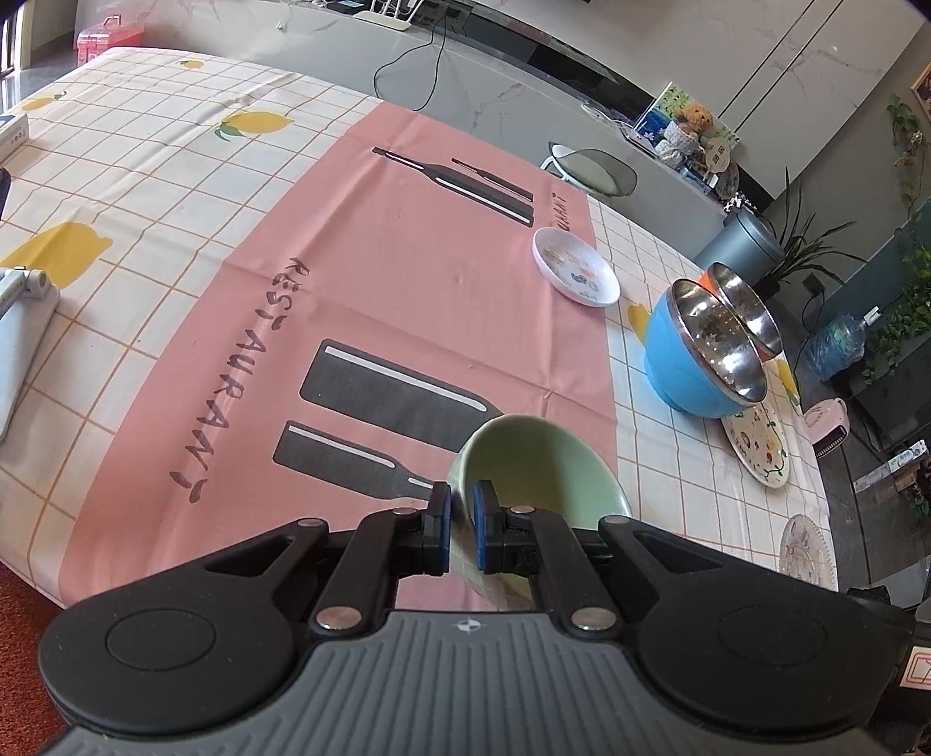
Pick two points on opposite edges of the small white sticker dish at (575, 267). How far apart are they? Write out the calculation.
True size ≈ 9.9 cm
Edge pixels: (536, 230), (612, 305)
Size in the image = √((612 − 536)² + (305 − 230)²) = 107 px
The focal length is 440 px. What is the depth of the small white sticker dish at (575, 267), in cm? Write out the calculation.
Depth = focal length × true size ÷ size in the image = 440 × 9.9 ÷ 107 = 40.7 cm
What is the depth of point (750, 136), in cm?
131.7
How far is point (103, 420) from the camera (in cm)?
16.3
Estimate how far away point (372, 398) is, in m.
0.240
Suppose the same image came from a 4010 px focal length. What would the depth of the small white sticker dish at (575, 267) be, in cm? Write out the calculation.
Depth = focal length × true size ÷ size in the image = 4010 × 9.9 ÷ 107 = 371.0 cm
